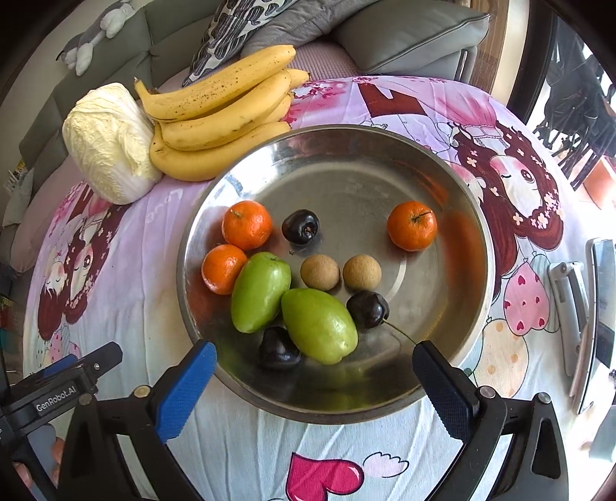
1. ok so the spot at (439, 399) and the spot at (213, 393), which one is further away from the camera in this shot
The spot at (213, 393).
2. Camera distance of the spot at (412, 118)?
About 0.231 meters.
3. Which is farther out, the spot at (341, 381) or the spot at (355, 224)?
The spot at (355, 224).
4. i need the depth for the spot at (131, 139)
About 0.157 meters.
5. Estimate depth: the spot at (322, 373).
About 0.148 meters.
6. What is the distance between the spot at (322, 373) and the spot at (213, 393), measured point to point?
About 0.084 meters.
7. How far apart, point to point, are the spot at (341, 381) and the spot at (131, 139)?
About 0.287 meters.
